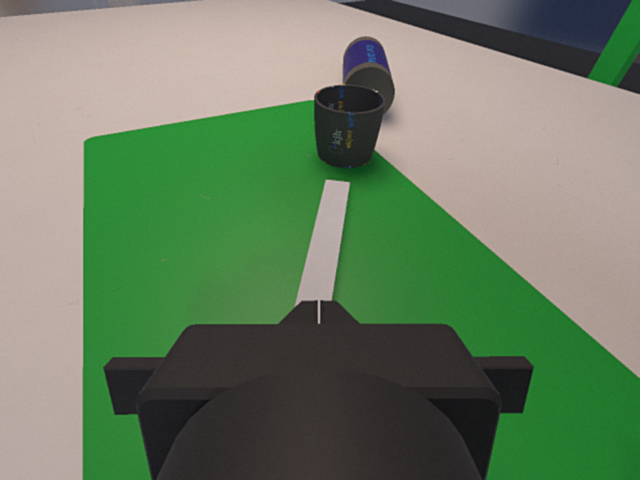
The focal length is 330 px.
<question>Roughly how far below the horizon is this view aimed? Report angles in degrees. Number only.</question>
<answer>45</answer>
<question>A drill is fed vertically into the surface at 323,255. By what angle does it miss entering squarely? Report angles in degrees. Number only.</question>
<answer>0</answer>
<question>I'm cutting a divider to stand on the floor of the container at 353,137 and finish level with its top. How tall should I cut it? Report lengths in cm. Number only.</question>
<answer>5.0</answer>
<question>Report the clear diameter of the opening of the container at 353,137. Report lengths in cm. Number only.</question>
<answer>5.6</answer>
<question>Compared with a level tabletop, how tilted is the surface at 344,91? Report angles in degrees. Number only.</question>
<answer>89</answer>
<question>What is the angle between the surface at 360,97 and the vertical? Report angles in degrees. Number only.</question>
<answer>1</answer>
